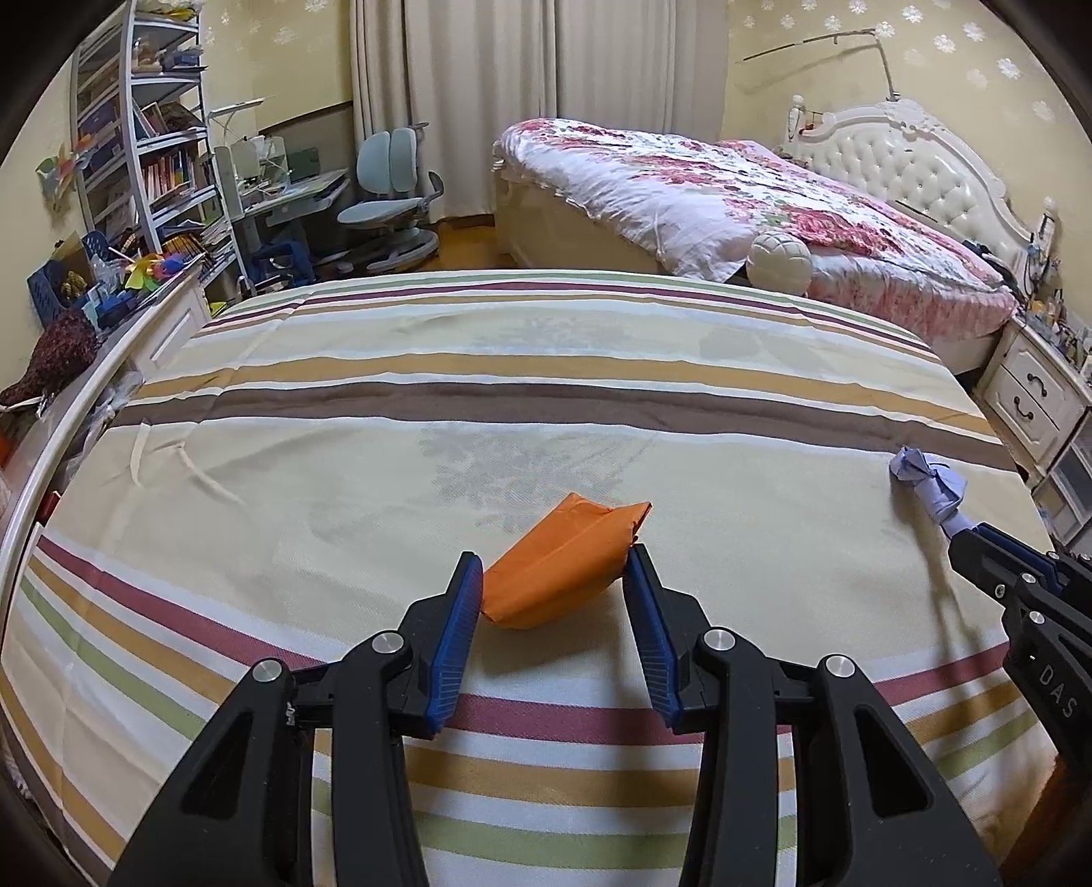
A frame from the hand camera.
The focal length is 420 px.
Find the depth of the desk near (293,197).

128.4 centimeters

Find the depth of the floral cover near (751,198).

59.1 centimeters

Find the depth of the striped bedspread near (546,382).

21.6 centimeters

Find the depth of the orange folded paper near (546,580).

11.2 centimeters

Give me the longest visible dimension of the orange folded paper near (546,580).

5.2 centimeters

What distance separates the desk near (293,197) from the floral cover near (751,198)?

175.3 centimeters

